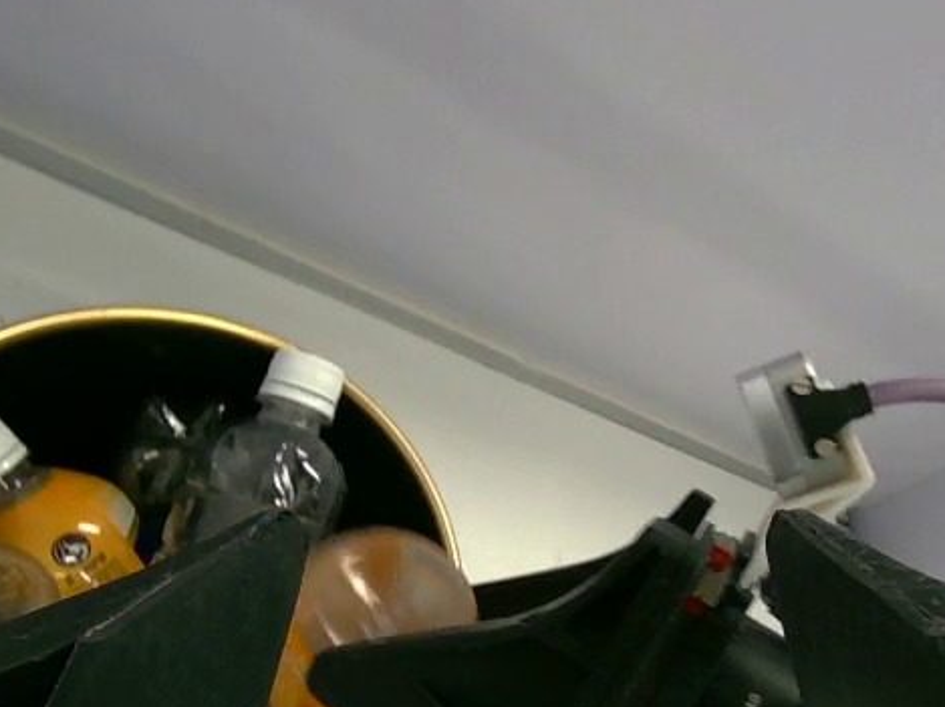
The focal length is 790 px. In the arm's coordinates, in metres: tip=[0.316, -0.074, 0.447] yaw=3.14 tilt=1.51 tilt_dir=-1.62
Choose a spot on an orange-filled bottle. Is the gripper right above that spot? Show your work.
Orange-filled bottle: pixel (59, 516)
Where the gripper would land: (311, 677)
Error right in the image ≈ -0.075 m
Error up in the image ≈ 0.074 m
Image right, in the arm's axes = (cos(yaw), sin(yaw)) = (cos(3.14), sin(3.14)) = (-1.000, 0.002)
Image up, in the arm's axes = (-sin(yaw), cos(yaw)) = (-0.002, -1.000)
Move = error right × image right + error up × image up = -0.075 × (-1.000, 0.002) + 0.074 × (-0.002, -1.000) = (0.075, -0.074) m
Target = tip + move = (0.316, -0.074) + (0.075, -0.074) = (0.391, -0.148) m
Distance to move = √(0.075² + (-0.074)²) = 0.105 m
Lined up (within 0.02 m)? 0.105 ≥ 0.02, so no
